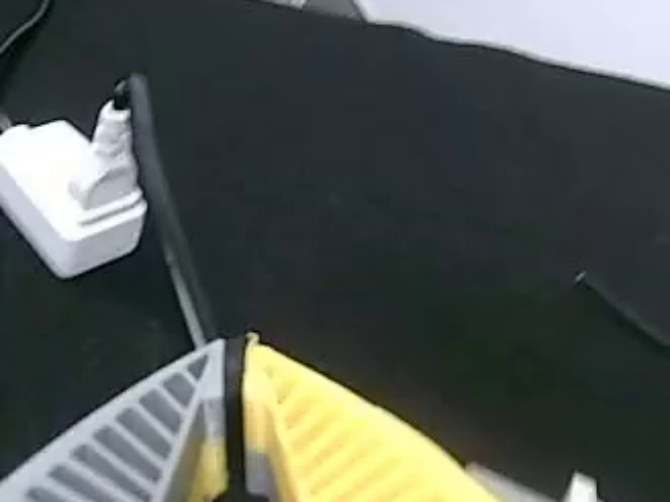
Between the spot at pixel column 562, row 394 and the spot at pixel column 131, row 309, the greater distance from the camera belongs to the spot at pixel column 562, row 394.
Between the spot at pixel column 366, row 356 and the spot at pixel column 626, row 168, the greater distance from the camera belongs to the spot at pixel column 626, row 168.
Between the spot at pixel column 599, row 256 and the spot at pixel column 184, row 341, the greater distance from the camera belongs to the spot at pixel column 599, row 256.
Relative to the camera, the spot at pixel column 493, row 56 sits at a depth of 498 millimeters.
